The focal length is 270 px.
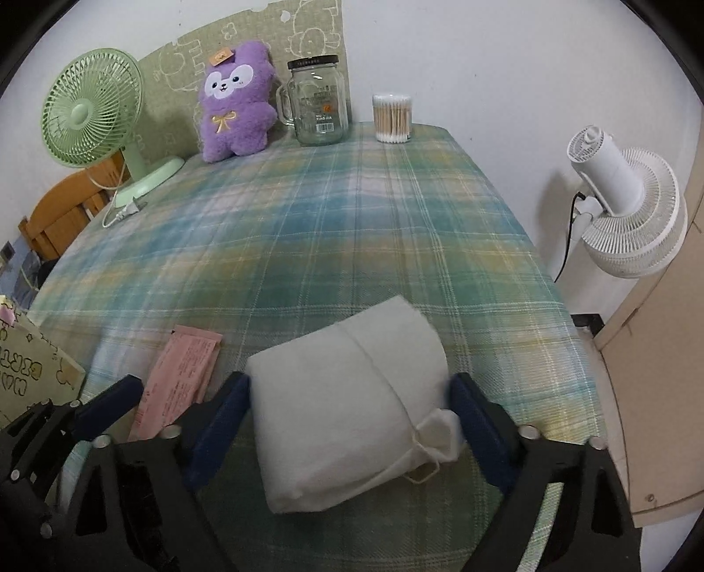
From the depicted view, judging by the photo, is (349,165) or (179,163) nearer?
(349,165)

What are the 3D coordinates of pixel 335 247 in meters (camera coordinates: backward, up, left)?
(-0.189, 0.039, 0.010)

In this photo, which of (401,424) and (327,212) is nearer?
(401,424)

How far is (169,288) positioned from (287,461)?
170 millimetres

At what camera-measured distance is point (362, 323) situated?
12.3cm

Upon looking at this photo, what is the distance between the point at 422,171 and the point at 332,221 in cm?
13.2

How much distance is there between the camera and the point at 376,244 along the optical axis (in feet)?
0.615

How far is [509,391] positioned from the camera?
112mm

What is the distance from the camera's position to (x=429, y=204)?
21.9 cm

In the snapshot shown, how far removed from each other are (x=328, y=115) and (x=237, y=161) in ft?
0.505

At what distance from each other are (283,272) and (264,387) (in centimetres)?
9.4

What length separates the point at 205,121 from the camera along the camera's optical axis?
321 millimetres

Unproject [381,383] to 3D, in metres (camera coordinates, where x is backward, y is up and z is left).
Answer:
(-0.101, -0.031, -0.012)

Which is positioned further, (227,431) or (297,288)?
(297,288)

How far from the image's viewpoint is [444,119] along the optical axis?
0.392m

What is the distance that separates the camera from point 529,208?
509mm

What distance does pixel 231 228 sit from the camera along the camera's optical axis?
0.223 m

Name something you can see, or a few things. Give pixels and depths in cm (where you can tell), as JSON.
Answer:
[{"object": "white fan", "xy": [629, 220]}, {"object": "glass mug jar", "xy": [319, 105]}, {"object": "purple plush toy", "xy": [235, 100], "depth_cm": 30.1}, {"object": "cotton swab tub", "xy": [392, 118], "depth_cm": 30.9}, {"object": "green desk fan", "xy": [95, 118]}]
